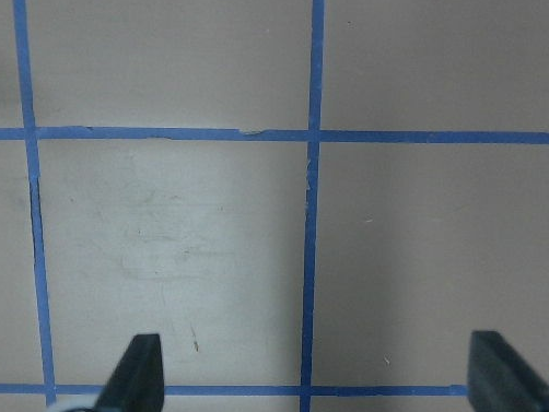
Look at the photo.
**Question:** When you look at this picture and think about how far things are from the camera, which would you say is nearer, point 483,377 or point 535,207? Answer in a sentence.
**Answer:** When point 483,377 and point 535,207 are compared by distance to the camera, the closer is point 483,377.

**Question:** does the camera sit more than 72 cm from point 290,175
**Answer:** No.

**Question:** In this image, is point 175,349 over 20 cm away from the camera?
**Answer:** Yes.

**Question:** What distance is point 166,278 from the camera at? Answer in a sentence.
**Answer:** In this image, the depth of point 166,278 is roughly 45.8 cm.

